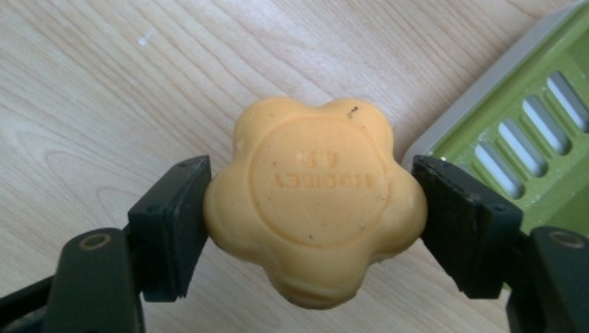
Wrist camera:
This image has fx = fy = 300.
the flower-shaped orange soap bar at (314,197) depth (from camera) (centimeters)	6.5
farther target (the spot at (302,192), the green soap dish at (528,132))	green soap dish at (528,132)
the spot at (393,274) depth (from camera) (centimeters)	16.4
